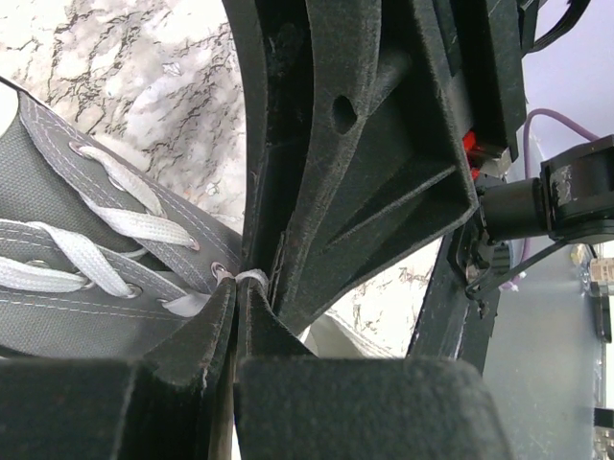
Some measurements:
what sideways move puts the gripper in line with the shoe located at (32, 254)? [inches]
Roughly 2.5 in to the left for the shoe located at (32, 254).
